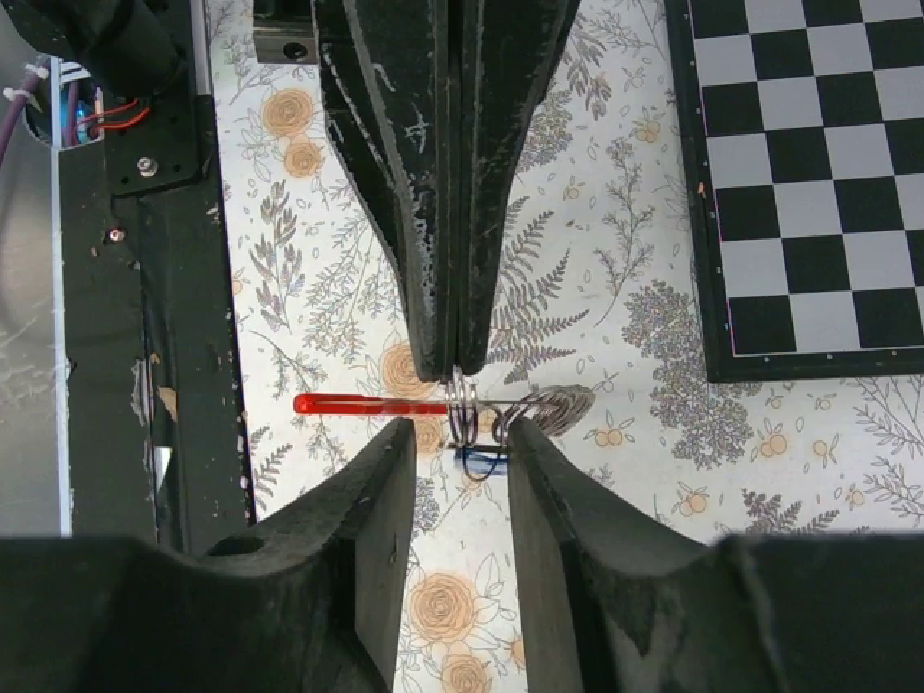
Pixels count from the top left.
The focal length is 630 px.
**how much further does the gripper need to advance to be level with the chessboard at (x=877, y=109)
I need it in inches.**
11.1 inches.

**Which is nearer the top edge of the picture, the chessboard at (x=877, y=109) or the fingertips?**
The chessboard at (x=877, y=109).

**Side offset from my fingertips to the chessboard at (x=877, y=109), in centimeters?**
25.9 centimeters right.

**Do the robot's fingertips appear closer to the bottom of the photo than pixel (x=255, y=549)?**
No.

